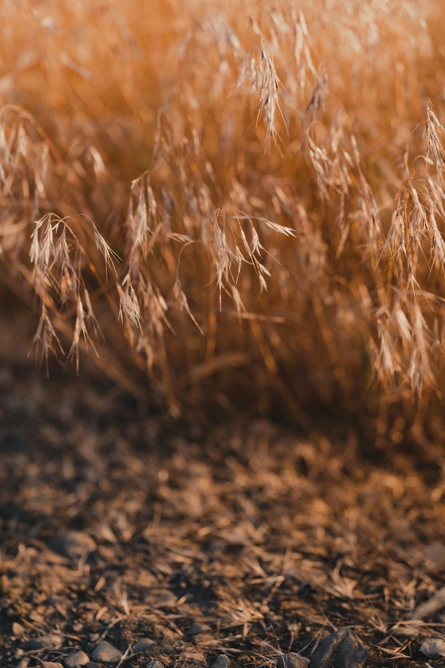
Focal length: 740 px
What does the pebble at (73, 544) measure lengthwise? Maybe 3.5 centimetres.
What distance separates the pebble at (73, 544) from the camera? Its depth is about 55.5 centimetres.
